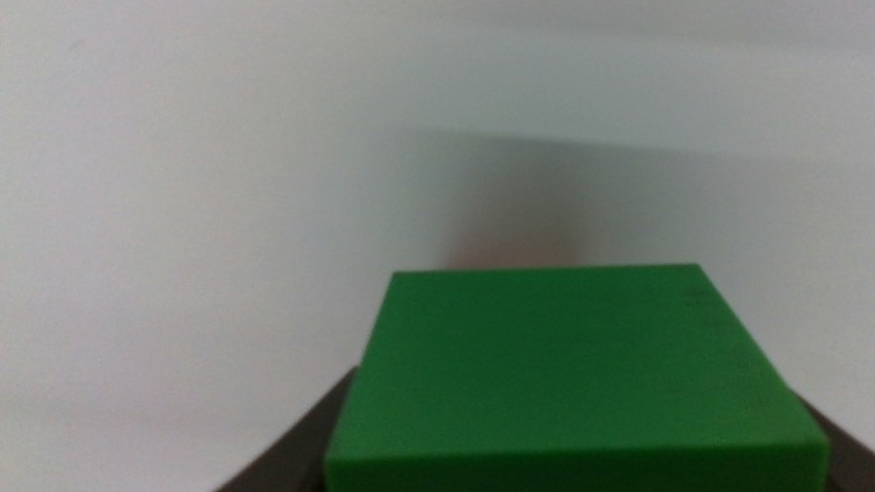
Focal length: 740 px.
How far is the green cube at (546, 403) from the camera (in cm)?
9.6
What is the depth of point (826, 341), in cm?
23.4
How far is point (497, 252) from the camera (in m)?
0.23
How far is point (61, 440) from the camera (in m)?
0.23
